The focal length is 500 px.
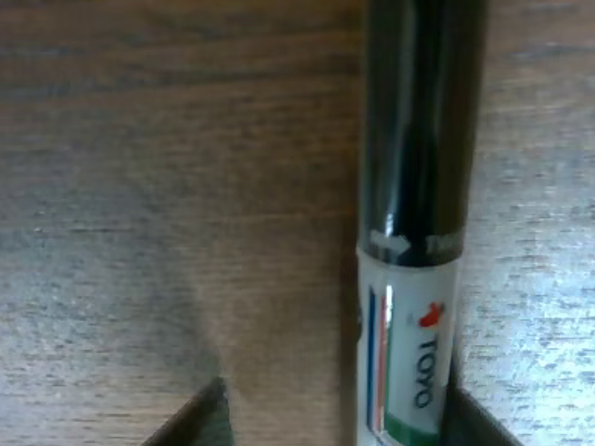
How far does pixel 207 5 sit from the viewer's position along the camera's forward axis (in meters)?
0.071

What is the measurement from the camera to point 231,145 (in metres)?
0.080

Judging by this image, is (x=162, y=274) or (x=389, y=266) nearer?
(x=389, y=266)

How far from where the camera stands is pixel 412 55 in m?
0.060

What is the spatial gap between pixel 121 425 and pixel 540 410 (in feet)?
0.295

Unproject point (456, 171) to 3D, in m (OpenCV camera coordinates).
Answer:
(0.022, -0.007, 0.066)

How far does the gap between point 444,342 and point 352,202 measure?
26 millimetres

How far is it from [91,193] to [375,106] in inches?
2.05

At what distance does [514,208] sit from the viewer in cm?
7.7

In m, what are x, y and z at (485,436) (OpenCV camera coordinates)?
(0.027, 0.030, 0.068)

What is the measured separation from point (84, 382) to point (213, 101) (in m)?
0.070

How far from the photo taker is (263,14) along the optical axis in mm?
70

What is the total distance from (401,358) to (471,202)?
2.7 cm

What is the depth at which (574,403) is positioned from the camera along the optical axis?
0.091m

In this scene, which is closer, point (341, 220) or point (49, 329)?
point (341, 220)

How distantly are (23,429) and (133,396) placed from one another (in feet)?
0.107

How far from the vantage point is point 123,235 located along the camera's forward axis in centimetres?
9.1

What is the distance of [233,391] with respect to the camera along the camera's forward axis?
10.4 cm

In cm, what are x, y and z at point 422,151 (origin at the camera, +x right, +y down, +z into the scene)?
(1.6, -0.9, 6.4)

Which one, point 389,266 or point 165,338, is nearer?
point 389,266

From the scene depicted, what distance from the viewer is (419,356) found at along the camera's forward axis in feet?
0.241
